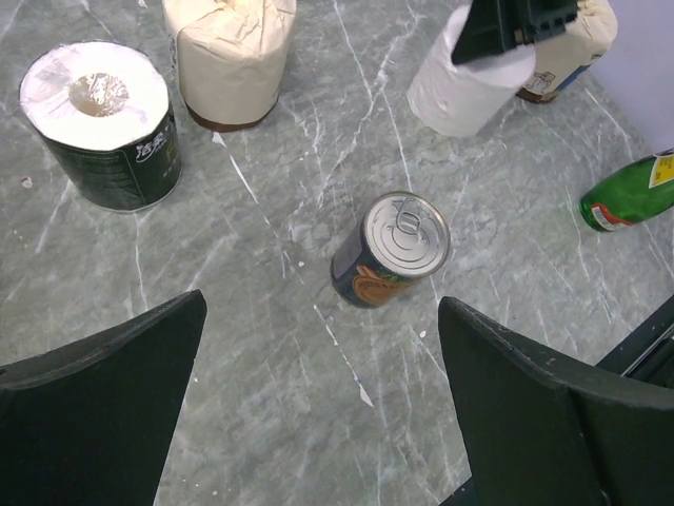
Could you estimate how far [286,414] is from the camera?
0.360 m

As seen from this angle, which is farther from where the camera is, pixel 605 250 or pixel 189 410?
pixel 605 250

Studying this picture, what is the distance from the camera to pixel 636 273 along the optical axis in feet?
1.745

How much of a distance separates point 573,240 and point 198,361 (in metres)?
0.466

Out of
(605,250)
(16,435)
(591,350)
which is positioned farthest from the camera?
(605,250)

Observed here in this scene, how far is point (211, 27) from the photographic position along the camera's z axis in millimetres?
339

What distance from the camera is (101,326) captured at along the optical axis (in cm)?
34.4

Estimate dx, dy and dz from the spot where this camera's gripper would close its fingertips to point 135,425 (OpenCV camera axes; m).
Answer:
(-0.044, 0.024, -0.048)

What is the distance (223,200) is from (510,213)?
341 mm

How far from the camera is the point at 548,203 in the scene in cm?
53.1

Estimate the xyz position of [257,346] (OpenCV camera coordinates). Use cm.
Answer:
(-7.1, 8.2, 37.3)

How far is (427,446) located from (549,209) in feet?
1.106

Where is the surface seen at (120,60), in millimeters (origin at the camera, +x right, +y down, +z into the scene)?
(-166, -151, 316)

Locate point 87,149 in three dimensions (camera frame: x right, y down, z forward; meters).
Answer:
(-0.175, -0.075, 0.289)

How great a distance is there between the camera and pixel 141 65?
0.319 metres

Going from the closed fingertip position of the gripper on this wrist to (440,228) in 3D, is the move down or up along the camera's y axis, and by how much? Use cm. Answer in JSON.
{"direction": "up", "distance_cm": 4.0}

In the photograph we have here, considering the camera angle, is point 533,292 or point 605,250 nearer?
point 533,292

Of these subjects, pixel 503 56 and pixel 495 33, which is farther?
pixel 503 56

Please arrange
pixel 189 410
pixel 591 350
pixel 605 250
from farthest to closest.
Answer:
pixel 605 250 > pixel 591 350 > pixel 189 410

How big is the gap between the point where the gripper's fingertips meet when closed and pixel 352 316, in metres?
0.262

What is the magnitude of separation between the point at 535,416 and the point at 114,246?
0.378 m

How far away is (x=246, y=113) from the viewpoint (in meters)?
0.423

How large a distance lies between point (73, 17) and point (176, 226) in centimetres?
26.8

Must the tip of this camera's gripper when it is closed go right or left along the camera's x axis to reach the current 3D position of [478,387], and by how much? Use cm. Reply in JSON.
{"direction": "right", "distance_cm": 4.3}

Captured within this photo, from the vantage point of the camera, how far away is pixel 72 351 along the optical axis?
0.298ft

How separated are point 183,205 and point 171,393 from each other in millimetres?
308

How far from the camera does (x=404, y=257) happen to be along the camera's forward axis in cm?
32.2
